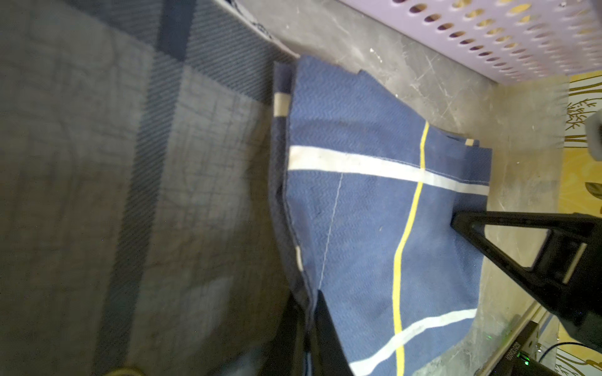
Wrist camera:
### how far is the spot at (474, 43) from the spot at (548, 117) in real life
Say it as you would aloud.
thirteen inches

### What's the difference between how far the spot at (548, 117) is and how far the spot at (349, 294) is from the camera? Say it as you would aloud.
nine inches

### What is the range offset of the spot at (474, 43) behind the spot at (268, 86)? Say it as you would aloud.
three inches

